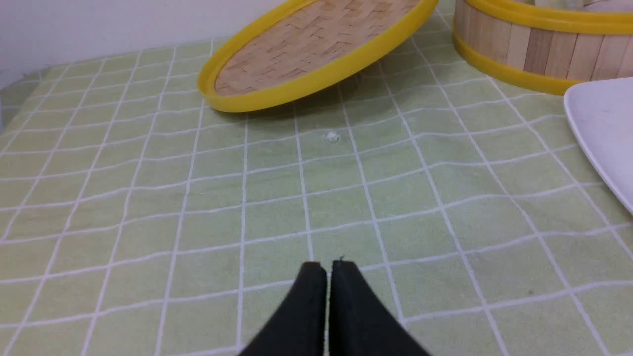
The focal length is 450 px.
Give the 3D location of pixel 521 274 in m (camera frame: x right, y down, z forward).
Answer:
(0.124, 0.055, 0.274)

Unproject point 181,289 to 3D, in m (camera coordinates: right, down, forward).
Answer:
(-0.089, 0.069, 0.292)

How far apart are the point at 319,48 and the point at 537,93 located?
21.1 centimetres

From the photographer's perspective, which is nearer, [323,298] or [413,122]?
[323,298]

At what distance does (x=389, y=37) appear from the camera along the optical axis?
0.36 meters

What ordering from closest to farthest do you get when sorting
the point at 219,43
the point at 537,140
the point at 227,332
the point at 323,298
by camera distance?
the point at 323,298 → the point at 227,332 → the point at 537,140 → the point at 219,43

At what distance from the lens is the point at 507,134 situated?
1.223 feet

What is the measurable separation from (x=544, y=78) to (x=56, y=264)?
42.3cm

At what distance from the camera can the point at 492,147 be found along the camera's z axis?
1.190 ft

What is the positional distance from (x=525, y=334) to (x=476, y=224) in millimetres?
82

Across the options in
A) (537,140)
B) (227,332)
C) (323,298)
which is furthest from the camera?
(537,140)

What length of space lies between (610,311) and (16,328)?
0.35 metres

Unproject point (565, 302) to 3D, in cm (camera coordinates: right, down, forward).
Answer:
(14.1, 6.8, 25.7)

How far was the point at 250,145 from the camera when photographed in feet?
1.32

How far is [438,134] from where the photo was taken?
38.3 cm

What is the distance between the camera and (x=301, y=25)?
501 millimetres

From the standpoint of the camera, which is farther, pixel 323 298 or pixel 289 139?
pixel 289 139

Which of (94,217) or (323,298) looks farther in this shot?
(94,217)

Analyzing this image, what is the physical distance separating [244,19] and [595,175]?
43.8cm

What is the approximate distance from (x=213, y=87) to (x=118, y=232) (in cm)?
18.6

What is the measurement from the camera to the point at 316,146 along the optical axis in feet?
1.28

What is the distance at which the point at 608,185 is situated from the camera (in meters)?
0.29

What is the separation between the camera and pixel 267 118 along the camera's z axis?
0.43 metres
